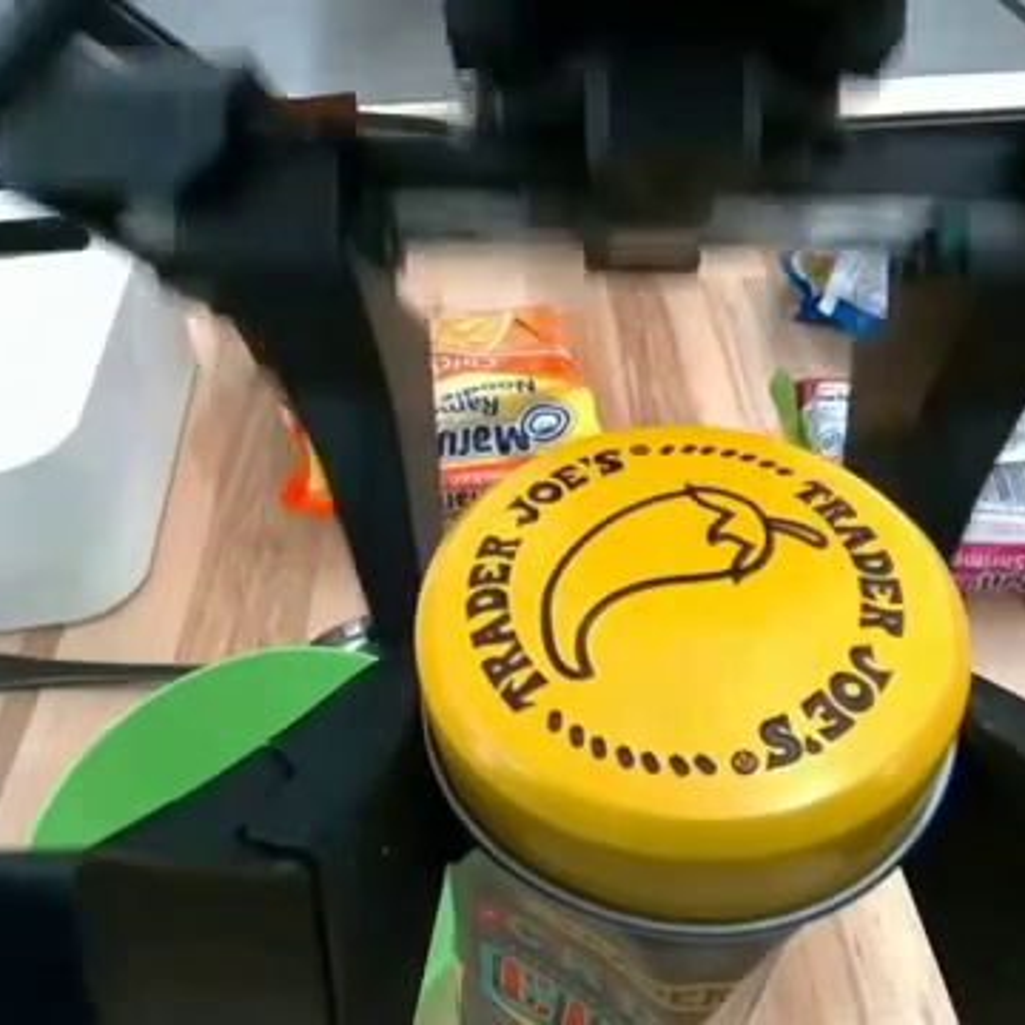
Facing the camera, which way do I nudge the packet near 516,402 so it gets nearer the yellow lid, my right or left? left
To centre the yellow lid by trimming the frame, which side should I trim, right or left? left
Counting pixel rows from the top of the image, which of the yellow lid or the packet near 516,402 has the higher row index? the yellow lid
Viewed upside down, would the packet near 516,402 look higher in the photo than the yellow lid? no
